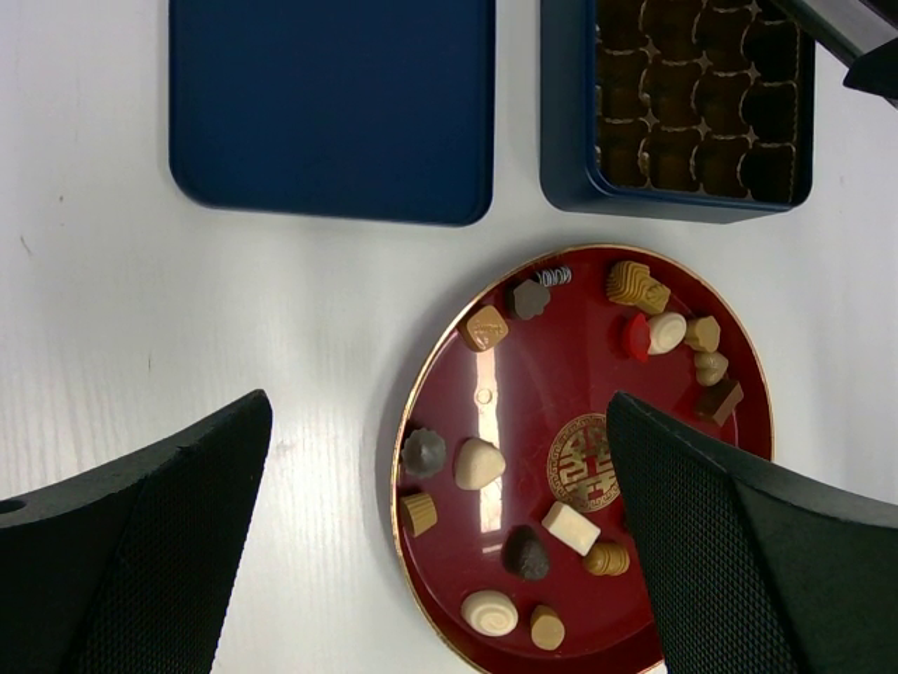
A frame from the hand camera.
width of the chocolate in scene - 3 cm
depth at the white table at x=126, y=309 - 29 cm
the white table–the chocolate at x=480, y=464 distance - 22 cm
